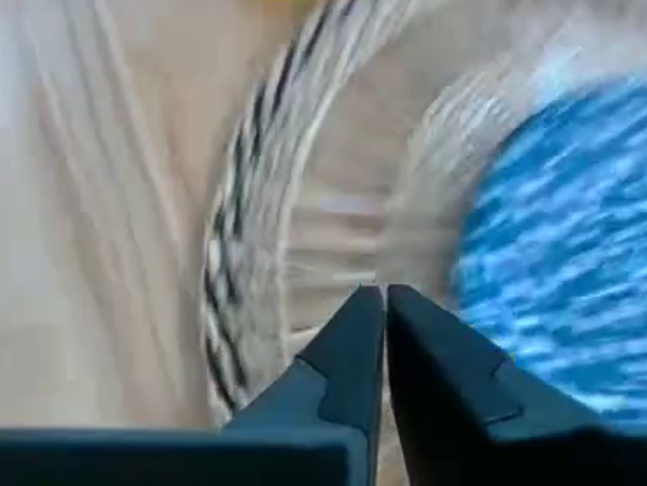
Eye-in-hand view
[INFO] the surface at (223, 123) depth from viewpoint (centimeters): 23.0
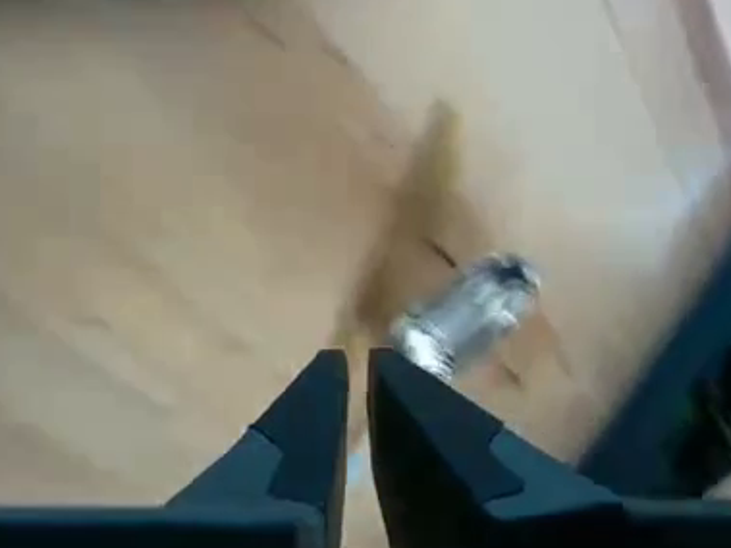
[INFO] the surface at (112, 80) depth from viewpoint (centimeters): 13.3
